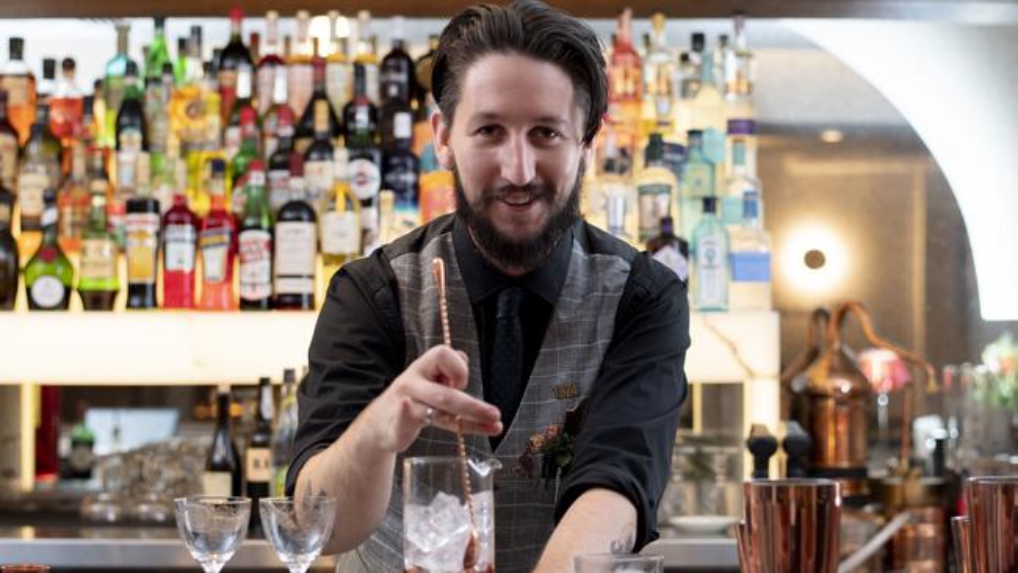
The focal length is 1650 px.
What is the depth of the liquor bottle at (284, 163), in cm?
348.0
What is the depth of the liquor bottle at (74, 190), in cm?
354.9
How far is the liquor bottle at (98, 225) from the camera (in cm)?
346.9
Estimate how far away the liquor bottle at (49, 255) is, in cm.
350.6
